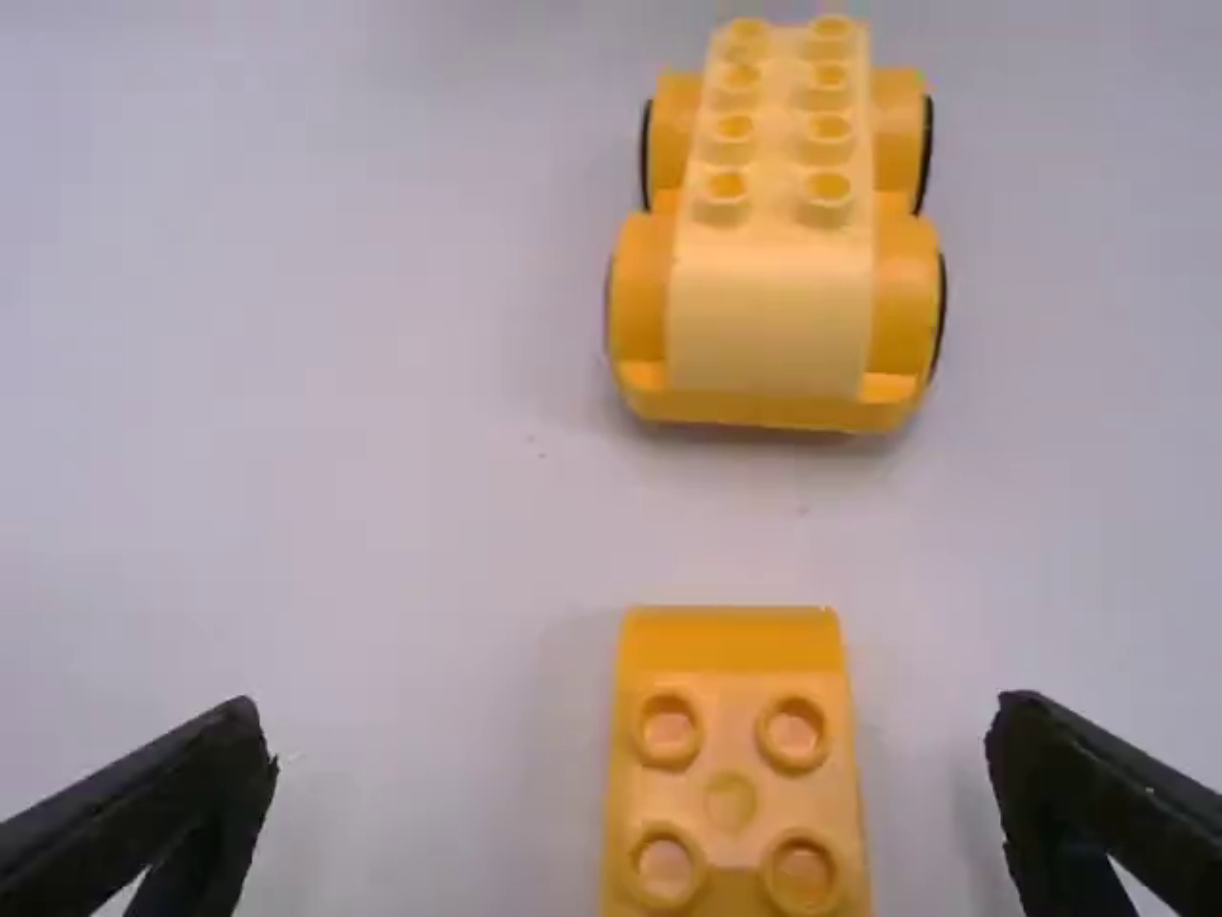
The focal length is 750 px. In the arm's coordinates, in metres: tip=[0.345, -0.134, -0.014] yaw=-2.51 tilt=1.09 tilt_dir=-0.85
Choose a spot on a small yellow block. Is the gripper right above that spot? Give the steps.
Small yellow block: at (730, 759)
Where the gripper would land: (635, 742)
Offset right in the picture: about 0.012 m
Offset up in the picture: about -0.002 m
Picture right, in the arm's axes = (cos(yaw), sin(yaw)) = (cos(-2.51), sin(-2.51)) = (-0.807, -0.590)
Picture up, in the arm's axes = (-sin(yaw), cos(yaw)) = (0.590, -0.807)
Move = offset right * picture right + offset up * picture up = 0.012 * (-0.807, -0.590) + (-0.002) * (0.590, -0.807) = (-0.011, -0.005) m
New position = tip + move = (0.345, -0.134) + (-0.011, -0.005) = (0.334, -0.139) m
Distance to move = sqrt((-0.011)^2 + (-0.005)^2) = 0.012 m
Lined up (within 0.02 m)? 0.012 < 0.02, so yes
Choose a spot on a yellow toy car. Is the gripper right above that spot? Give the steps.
Yellow toy car: at (774, 325)
Where the gripper would land: (635, 742)
Offset right in the picture: about 0.025 m
Offset up in the picture: about 0.062 m
Picture right, in the arm's axes = (cos(yaw), sin(yaw)) = (cos(-2.51), sin(-2.51)) = (-0.807, -0.590)
Picture up, in the arm's axes = (-sin(yaw), cos(yaw)) = (0.590, -0.807)
Move = offset right * picture right + offset up * picture up = 0.025 * (-0.807, -0.590) + 0.062 * (0.590, -0.807) = (0.016, -0.065) m
New position = tip + move = (0.345, -0.134) + (0.016, -0.065) = (0.361, -0.199) m
Distance to move = sqrt(0.016^2 + (-0.065)^2) = 0.067 m
Lined up (within 0.02 m)? 0.067 >= 0.02, so no
